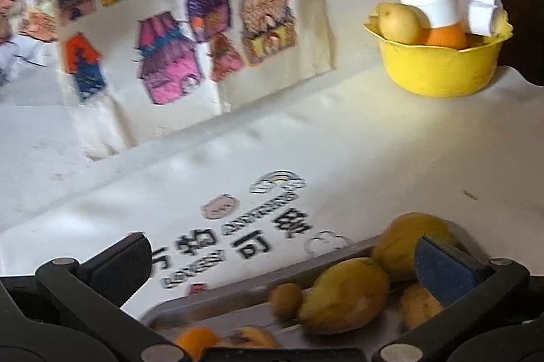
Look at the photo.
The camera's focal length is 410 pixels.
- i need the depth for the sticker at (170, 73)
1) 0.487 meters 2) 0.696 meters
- 1
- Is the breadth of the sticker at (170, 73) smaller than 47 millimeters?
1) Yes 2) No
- 2
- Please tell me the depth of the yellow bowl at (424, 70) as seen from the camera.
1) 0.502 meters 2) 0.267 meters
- 1
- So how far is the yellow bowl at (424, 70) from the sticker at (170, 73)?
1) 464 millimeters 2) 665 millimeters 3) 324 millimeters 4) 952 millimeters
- 3
